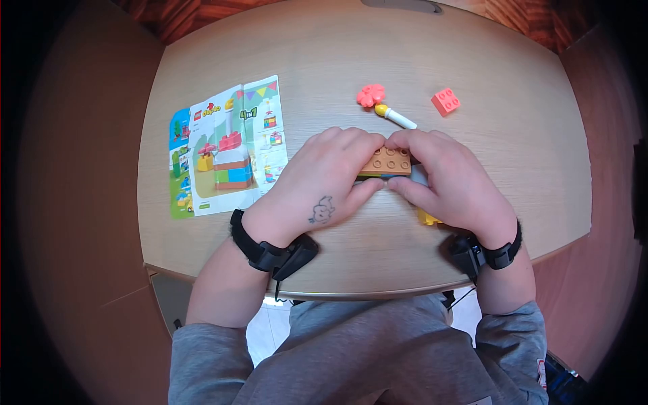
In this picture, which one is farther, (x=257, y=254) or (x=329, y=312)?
(x=329, y=312)

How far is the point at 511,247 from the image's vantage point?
0.164 m

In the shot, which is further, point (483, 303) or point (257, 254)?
point (483, 303)

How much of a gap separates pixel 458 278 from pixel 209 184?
0.413 meters

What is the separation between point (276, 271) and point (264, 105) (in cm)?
23.7

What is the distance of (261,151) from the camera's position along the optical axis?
10.94 inches

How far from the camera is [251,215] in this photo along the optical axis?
0.207 m

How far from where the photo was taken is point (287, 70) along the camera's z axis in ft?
0.919

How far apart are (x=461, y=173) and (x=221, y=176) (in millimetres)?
314

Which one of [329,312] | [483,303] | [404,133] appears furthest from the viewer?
[329,312]

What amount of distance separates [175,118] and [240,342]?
15.65 inches

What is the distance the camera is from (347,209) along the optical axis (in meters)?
0.212

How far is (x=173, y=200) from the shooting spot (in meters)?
0.290

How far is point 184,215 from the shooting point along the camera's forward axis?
289 mm

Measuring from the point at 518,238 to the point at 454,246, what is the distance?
0.283 feet

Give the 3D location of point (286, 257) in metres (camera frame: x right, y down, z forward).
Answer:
(-0.054, 0.074, 0.233)

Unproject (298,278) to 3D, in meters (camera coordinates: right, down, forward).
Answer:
(-0.049, 0.119, 0.273)

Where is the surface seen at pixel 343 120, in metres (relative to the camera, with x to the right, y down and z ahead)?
(0.015, -0.102, 0.275)

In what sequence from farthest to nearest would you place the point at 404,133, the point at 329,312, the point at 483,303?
the point at 329,312 > the point at 483,303 > the point at 404,133

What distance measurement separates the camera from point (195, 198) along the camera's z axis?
288 millimetres

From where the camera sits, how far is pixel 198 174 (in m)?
0.288

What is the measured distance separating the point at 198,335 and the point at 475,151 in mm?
474
